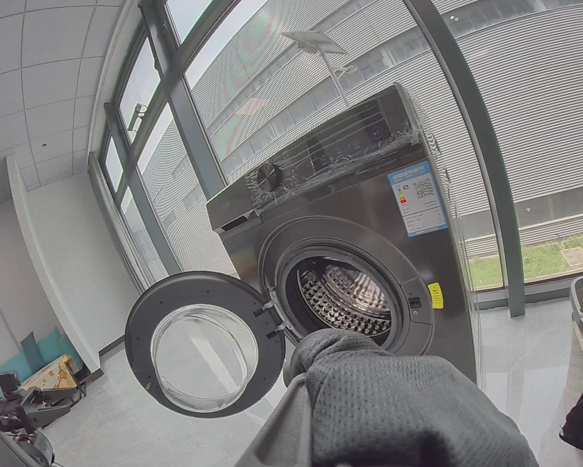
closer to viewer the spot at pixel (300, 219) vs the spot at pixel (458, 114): The spot at pixel (300, 219)
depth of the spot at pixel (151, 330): 22 inches
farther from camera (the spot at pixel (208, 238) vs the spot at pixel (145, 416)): The spot at pixel (208, 238)
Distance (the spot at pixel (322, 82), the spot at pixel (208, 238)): 60 inches
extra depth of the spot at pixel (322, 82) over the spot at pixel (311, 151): 22 inches
